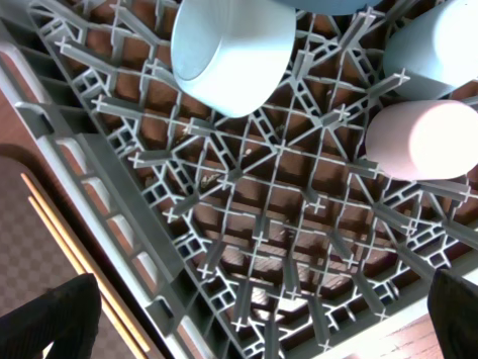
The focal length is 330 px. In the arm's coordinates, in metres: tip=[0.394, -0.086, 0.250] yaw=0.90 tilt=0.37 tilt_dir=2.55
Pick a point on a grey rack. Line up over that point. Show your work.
Grey rack: pixel (276, 335)
Where the gripper would land: (271, 200)
Gap right in the picture ≈ 0.006 m
Gap up in the picture ≈ -0.134 m
Picture right, in the arm's axes = (cos(yaw), sin(yaw)) = (cos(0.90), sin(0.90)) = (0.622, 0.783)
Picture up, in the arm's axes = (-sin(yaw), cos(yaw)) = (-0.783, 0.622)
Move = gap right × picture right + gap up × picture up = 0.006 × (0.622, 0.783) + (-0.134) × (-0.783, 0.622) = (0.109, -0.079) m
Goal = tip + move = (0.394, -0.086) + (0.109, -0.079) = (0.503, -0.165) m
Length of the move = √(0.109² + (-0.079)²) = 0.135 m
Lined up before moving (within 0.02 m)? 0.135 ≥ 0.02, so no
